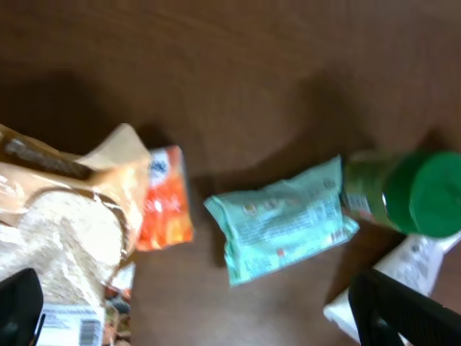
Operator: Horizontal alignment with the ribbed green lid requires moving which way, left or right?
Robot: Right.
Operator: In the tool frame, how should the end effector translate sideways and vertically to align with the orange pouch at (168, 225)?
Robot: Left 0.022 metres and down 0.070 metres.
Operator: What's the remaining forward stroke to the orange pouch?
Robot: 0.129 metres.
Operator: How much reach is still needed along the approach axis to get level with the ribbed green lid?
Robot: 0.129 metres.
